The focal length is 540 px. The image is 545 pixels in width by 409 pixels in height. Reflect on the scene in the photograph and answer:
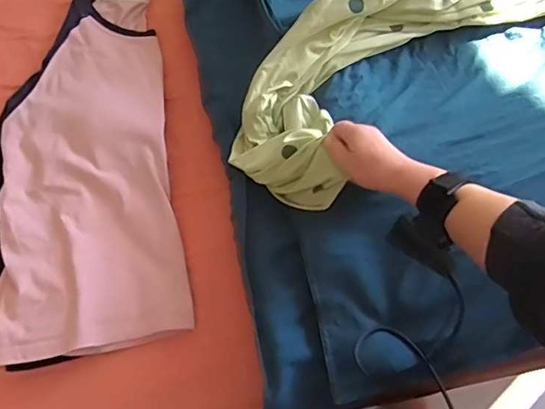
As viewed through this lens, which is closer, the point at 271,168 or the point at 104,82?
the point at 271,168

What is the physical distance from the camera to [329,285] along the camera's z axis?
2.278 feet

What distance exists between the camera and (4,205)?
76.0cm

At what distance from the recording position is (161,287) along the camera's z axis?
750mm

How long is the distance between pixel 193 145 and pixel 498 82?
455mm

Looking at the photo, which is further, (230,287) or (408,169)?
(230,287)

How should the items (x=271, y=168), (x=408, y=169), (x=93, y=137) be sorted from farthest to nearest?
(x=93, y=137)
(x=271, y=168)
(x=408, y=169)

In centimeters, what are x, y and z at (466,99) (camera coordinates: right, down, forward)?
(27.8, -15.0, 73.7)

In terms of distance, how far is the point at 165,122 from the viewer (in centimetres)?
81.4

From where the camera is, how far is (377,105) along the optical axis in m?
0.721

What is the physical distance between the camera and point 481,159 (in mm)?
680

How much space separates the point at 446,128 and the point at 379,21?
182 mm

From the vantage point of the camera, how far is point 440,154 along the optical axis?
0.687m

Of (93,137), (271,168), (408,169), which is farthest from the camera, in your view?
(93,137)

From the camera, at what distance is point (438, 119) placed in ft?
2.344

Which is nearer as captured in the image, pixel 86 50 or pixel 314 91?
pixel 314 91

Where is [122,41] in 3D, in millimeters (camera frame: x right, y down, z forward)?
(-231, -253, 821)

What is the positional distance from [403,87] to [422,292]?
0.937 feet

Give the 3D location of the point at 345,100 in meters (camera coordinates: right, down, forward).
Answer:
(0.101, -0.142, 0.716)

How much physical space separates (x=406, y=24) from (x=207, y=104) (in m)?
0.312

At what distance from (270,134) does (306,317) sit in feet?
0.775

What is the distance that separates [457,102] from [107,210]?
0.512 metres

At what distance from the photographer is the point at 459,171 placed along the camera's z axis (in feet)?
2.208
